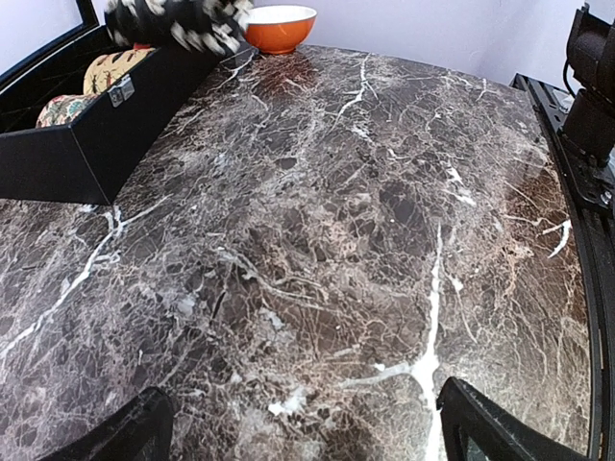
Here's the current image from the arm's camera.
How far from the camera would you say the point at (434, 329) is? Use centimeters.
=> About 16.2 centimeters
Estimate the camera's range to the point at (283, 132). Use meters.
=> About 0.285 meters
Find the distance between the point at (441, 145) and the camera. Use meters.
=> About 0.269 meters
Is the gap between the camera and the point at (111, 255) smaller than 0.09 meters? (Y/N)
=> N
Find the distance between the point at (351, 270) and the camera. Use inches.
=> About 7.5 inches
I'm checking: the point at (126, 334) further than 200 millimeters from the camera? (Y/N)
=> N
